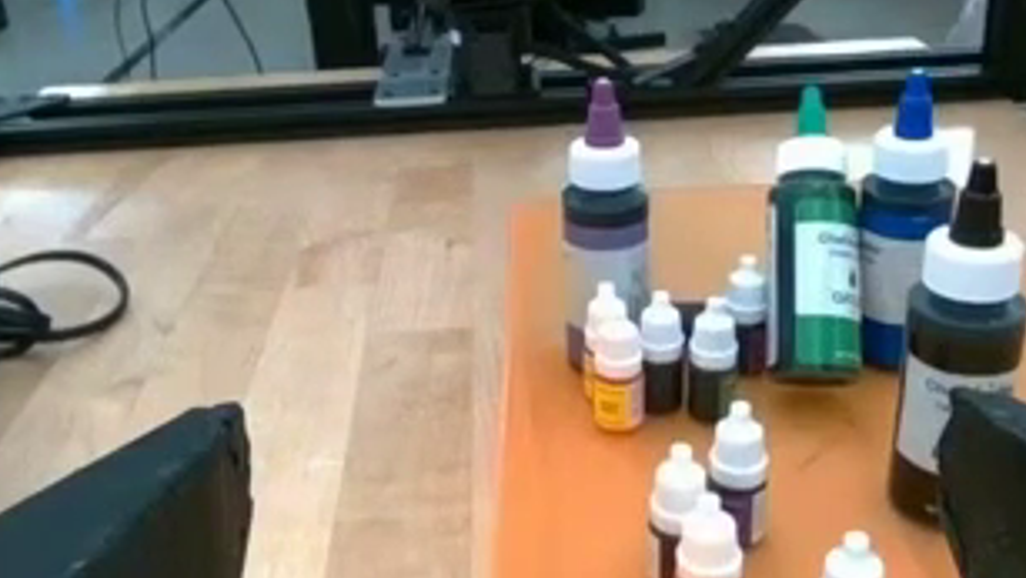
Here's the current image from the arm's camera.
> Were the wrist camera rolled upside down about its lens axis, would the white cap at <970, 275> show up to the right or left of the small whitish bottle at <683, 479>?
left
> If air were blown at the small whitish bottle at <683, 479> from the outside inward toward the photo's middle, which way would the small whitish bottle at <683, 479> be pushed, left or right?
left
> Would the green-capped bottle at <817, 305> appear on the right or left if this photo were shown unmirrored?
right
